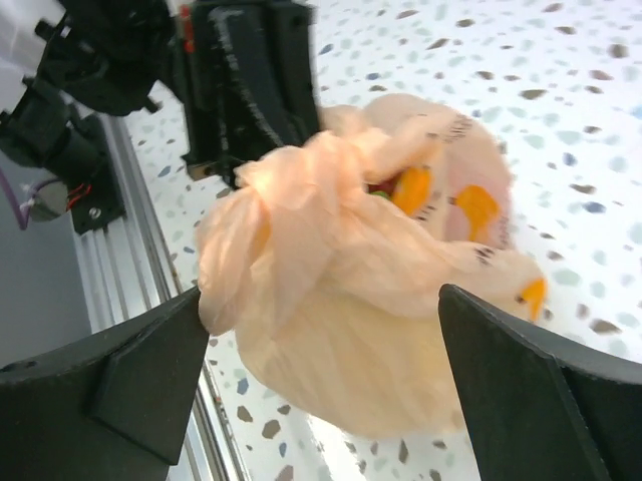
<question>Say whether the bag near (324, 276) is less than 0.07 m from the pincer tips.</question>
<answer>Yep.</answer>
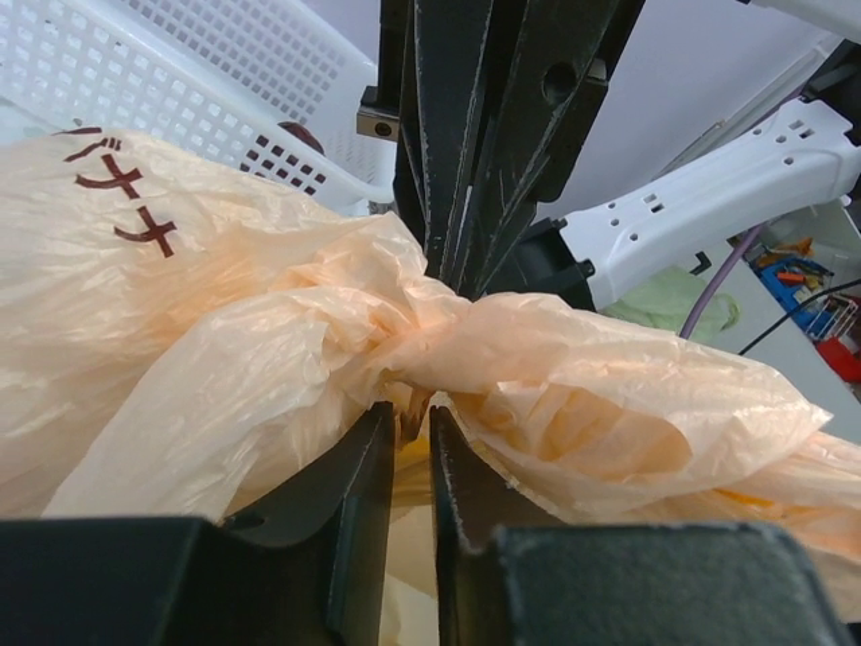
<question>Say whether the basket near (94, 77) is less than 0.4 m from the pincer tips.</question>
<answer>Yep.</answer>
